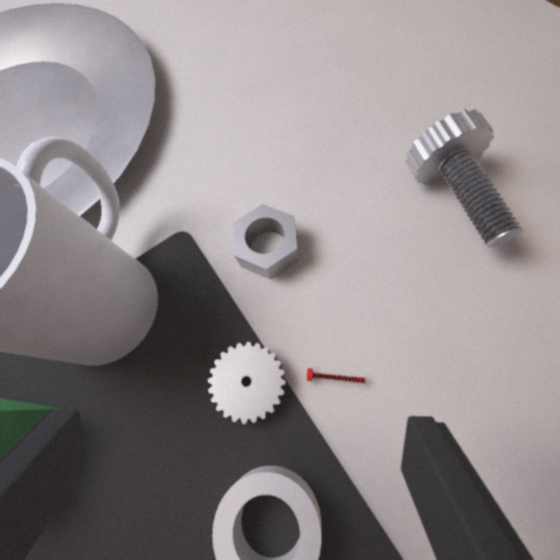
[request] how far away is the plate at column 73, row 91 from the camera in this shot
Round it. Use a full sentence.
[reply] The distance between the lens and the plate at column 73, row 91 is 30 cm.
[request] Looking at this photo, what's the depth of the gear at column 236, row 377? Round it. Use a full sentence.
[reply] The camera is separated from the gear at column 236, row 377 by 20 cm.
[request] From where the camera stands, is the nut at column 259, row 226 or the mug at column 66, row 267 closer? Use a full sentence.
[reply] In this photo, of the nut at column 259, row 226 and the mug at column 66, row 267, the one closer to the camera is the mug.
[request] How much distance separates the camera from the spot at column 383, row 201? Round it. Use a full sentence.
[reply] From the lens, the spot at column 383, row 201 is about 24 cm away.
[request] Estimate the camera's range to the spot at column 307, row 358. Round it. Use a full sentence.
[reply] The spot at column 307, row 358 appears at a camera distance of 21 cm.
